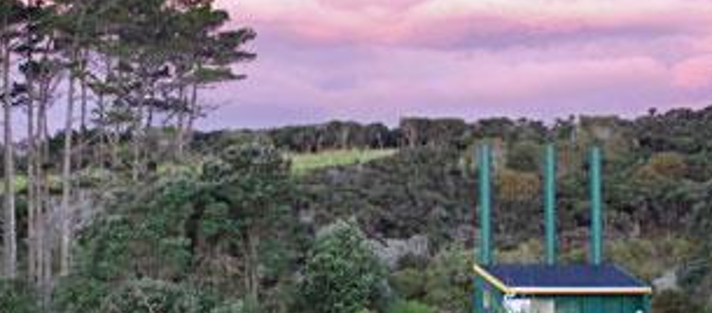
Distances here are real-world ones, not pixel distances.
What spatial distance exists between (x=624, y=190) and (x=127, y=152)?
77.9 feet

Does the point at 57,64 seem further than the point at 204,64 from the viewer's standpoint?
No

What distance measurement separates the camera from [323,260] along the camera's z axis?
4709 cm

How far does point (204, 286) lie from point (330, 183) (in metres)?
22.4

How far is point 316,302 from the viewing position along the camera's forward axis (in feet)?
156

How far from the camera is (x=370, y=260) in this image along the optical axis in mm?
47748

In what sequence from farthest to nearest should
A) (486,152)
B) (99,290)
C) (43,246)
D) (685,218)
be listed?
(685,218)
(43,246)
(99,290)
(486,152)

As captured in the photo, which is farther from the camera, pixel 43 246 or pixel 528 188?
pixel 528 188

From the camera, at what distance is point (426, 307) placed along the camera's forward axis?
45.8 metres

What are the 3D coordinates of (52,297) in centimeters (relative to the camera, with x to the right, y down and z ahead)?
(-883, 411, 4719)

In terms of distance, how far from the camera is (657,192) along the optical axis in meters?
71.8

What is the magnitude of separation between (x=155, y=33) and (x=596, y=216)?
31810 millimetres

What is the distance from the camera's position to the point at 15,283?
4338cm

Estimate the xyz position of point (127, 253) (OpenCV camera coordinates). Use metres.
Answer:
(-6.97, 2.95, 49.46)

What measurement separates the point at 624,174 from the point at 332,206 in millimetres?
16977

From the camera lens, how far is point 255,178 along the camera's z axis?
51501 millimetres

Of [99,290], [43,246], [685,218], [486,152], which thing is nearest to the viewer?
[486,152]

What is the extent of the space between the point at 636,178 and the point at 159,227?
3161 centimetres

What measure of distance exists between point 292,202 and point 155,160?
2322cm

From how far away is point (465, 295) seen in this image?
50962mm

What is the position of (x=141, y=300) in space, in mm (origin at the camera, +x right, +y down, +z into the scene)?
(-5872, 3924, 44413)

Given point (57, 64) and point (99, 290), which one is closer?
point (99, 290)

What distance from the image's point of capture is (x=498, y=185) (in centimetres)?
7547
